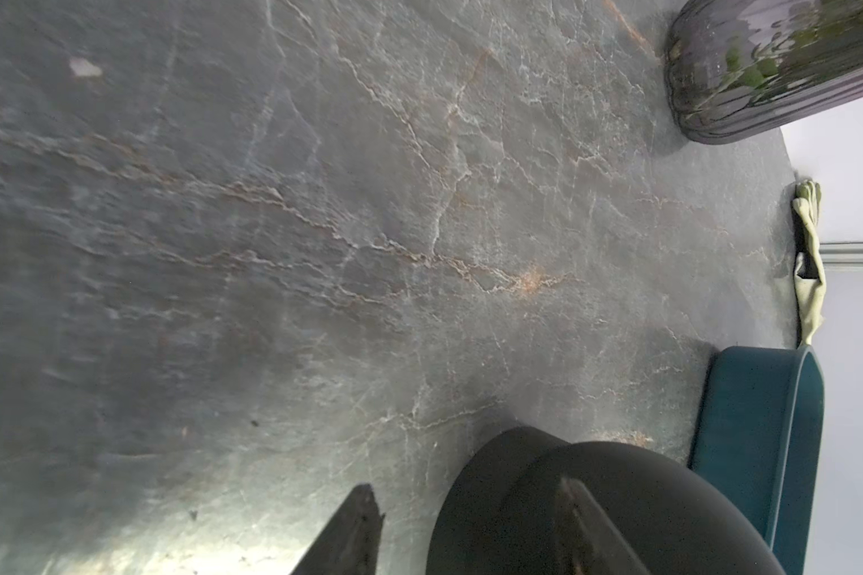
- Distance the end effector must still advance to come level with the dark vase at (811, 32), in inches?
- 8.0 in.
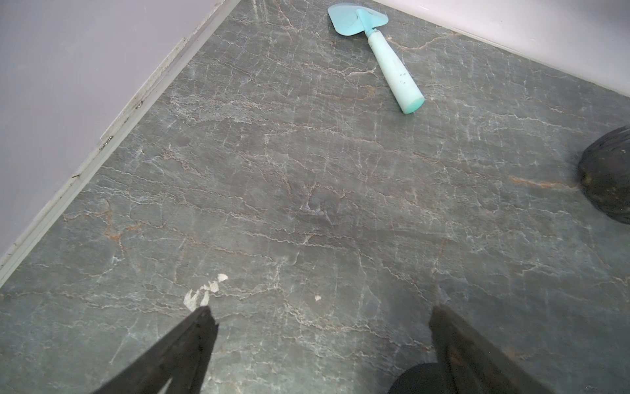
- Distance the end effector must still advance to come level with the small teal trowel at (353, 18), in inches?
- 11.3 in.
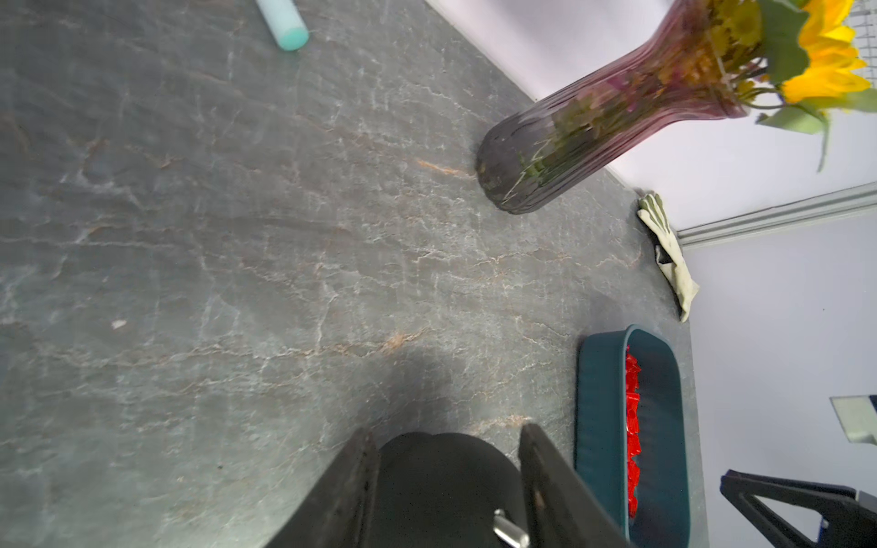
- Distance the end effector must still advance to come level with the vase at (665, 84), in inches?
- 7.6 in.
